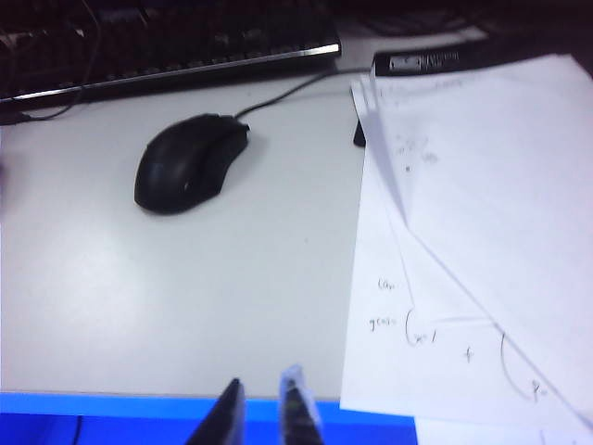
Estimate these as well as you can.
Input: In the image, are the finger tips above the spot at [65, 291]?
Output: No.
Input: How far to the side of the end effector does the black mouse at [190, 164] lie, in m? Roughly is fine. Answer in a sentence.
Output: To be in line with the black mouse at [190, 164], the fingertips should slide 0.08 meters to the left.
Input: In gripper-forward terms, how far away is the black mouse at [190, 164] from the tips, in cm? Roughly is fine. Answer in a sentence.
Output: Along where the gripper points, the separation between its tips and the black mouse at [190, 164] is 22 centimeters.
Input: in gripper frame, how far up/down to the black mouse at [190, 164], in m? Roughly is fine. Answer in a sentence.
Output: The gripper's vertical error to the black mouse at [190, 164], expressed in its own frame, is 0.05 meters down.
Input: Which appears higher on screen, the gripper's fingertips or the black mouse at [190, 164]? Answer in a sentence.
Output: The black mouse at [190, 164] is higher in the frame.
